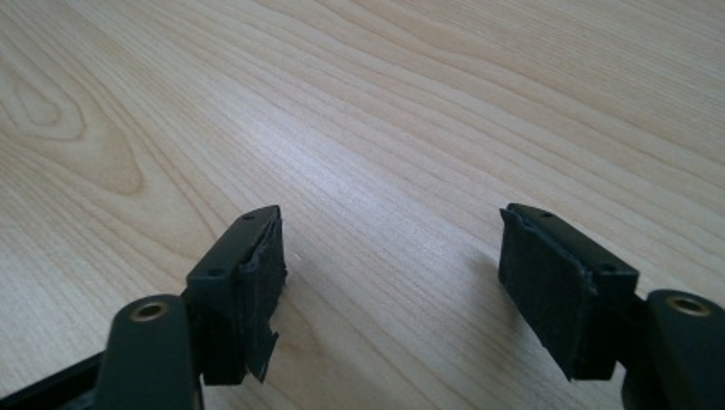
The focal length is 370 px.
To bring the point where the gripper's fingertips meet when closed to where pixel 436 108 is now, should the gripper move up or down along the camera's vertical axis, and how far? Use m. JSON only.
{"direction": "up", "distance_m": 0.043}

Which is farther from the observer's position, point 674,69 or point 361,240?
point 674,69

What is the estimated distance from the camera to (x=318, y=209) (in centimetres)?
11.9

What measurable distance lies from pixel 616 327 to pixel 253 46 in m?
0.159

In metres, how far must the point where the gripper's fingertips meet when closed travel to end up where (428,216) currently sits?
0.014

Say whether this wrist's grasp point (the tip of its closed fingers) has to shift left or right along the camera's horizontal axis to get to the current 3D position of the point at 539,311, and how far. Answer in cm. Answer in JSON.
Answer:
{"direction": "right", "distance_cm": 2.8}

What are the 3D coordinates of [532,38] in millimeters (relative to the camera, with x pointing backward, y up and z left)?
(-163, 73, -75)

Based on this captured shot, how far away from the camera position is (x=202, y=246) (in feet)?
0.366

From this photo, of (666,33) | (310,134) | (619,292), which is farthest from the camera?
(666,33)

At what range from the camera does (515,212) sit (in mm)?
87

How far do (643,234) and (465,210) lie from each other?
55mm

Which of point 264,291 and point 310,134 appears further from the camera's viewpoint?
point 310,134

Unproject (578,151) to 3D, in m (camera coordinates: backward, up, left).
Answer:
(-0.132, 0.019, -0.077)

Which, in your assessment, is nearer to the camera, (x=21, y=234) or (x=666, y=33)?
(x=21, y=234)

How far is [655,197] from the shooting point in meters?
0.122

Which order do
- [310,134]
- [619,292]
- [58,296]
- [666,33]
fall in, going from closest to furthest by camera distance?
1. [619,292]
2. [58,296]
3. [310,134]
4. [666,33]

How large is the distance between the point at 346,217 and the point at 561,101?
9.7cm

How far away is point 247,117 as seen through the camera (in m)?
0.138

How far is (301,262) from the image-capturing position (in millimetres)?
110

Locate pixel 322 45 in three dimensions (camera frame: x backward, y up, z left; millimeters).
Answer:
(-160, 69, 17)

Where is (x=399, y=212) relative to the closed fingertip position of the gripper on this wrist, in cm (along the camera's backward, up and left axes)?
(-0.6, 0.4, -0.3)

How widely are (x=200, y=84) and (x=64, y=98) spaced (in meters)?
0.052

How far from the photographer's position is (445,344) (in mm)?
99

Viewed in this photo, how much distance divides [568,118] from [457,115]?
4.2 centimetres

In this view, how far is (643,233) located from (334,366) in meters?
0.103

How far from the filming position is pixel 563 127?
0.137m

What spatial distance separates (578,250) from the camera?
0.222 feet
